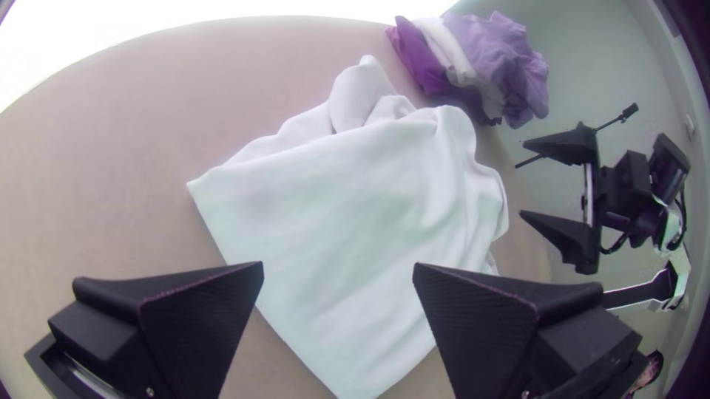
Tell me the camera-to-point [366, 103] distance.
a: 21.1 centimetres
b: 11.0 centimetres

a

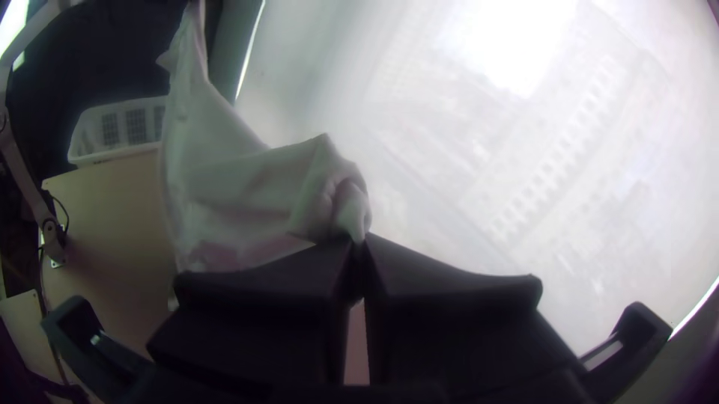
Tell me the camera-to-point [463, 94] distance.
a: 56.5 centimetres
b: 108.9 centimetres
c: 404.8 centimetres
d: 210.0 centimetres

a

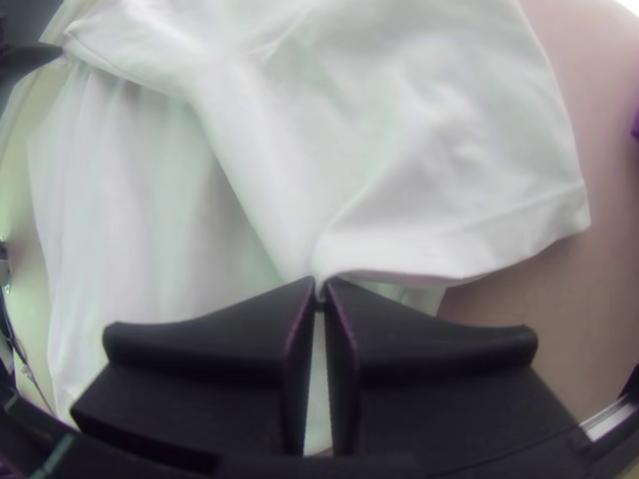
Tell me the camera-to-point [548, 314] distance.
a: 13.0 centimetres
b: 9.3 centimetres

a

